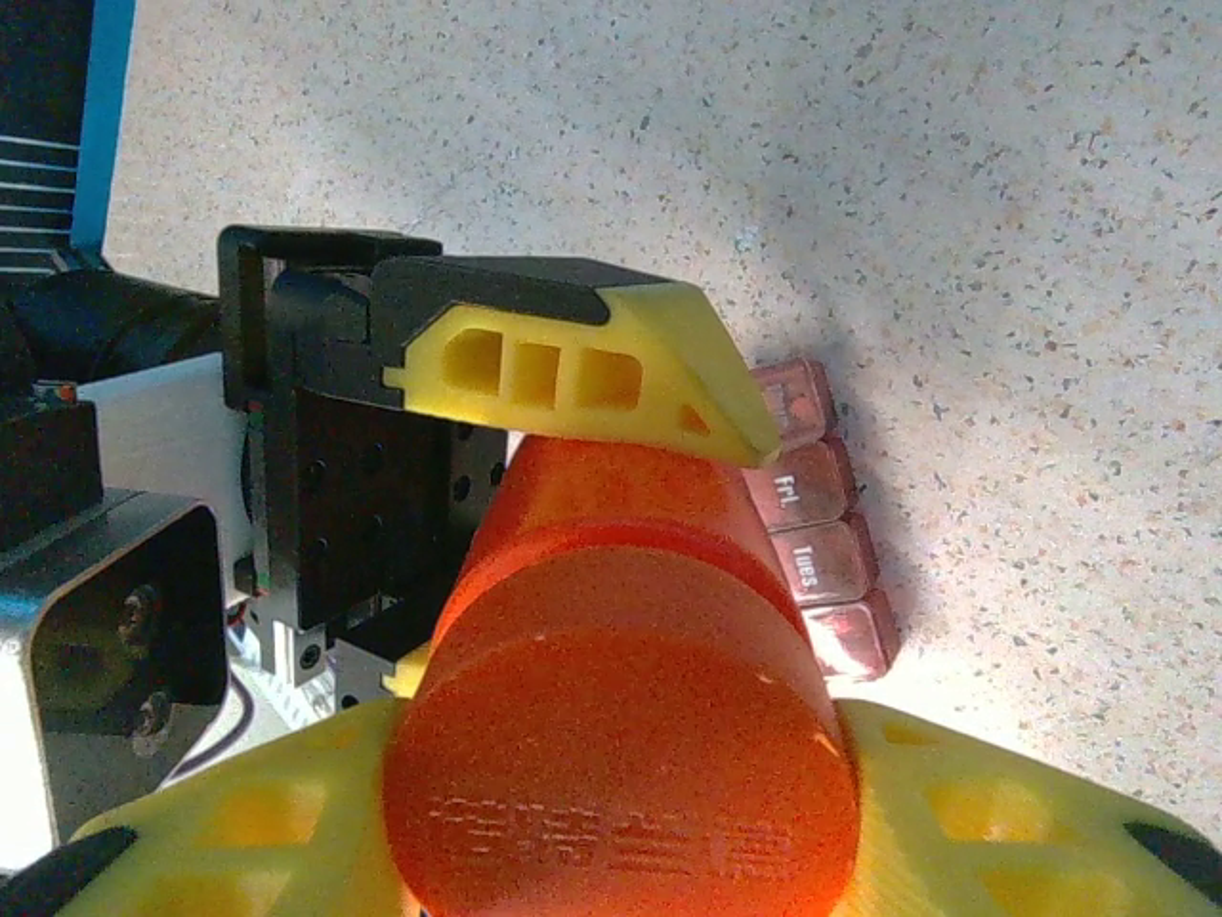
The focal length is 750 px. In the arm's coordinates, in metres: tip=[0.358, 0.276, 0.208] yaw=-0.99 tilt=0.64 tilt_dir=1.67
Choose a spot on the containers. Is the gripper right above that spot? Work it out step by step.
Containers: pixel (821, 516)
Going straight down, the gripper lands at: (624, 743)
Offset right in the picture ≈ -0.033 m (measured in the arm's xy plane; from this camera angle, the point appears right of the landing spot)
Offset up in the picture ≈ -0.013 m (measured in the arm's xy plane; from this camera angle, the point appears above the landing spot)
Picture right, in the arm's axes = (cos(yaw), sin(yaw)) = (cos(-0.99), sin(-0.99)) = (0.549, -0.836)
Picture up, in the arm's axes = (-sin(yaw), cos(yaw)) = (0.836, 0.549)
Move = offset right × picture right + offset up × picture up = -0.033 × (0.549, -0.836) + (-0.013) × (0.836, 0.549) = (-0.029, 0.020) m
Target = tip + move = (0.358, 0.276) + (-0.029, 0.020) = (0.329, 0.296) m
Distance to move = √((-0.029)² + 0.020²) = 0.035 m
Lined up (within 0.02 m)? 0.035 ≥ 0.02, so no
